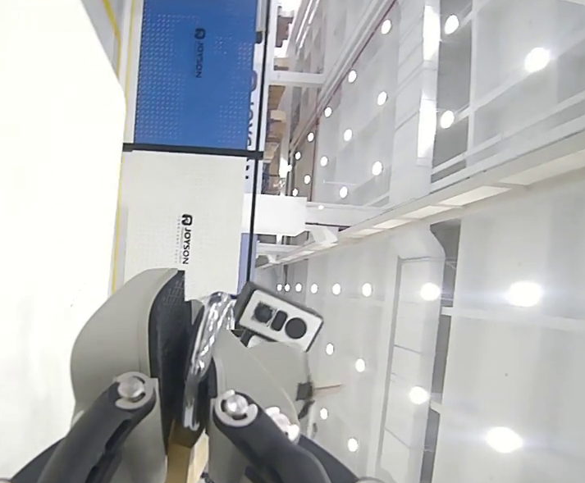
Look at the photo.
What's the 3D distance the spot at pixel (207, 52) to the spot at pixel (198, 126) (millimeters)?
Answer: 566
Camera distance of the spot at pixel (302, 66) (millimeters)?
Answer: 7249
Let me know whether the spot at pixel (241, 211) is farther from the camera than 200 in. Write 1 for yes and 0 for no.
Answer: 0
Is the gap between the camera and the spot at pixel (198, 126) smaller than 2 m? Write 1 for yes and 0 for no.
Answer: 0
